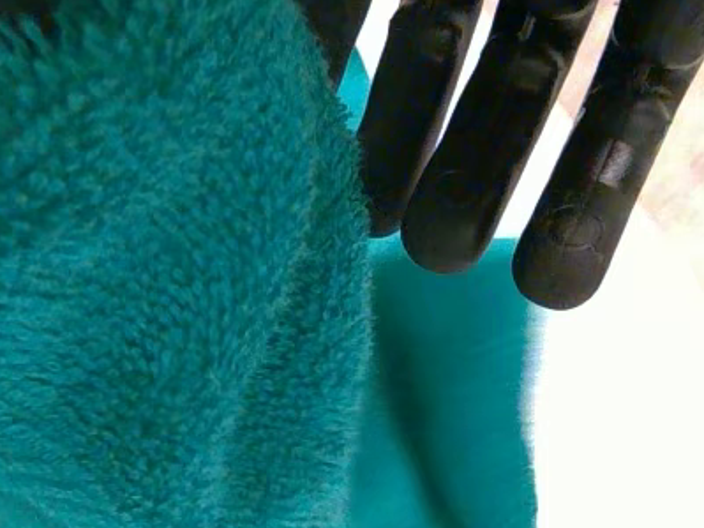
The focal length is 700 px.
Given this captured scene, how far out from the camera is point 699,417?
0.452 metres

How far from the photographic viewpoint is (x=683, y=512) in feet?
1.291

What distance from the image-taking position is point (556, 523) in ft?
1.095

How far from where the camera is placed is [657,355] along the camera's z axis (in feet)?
1.534
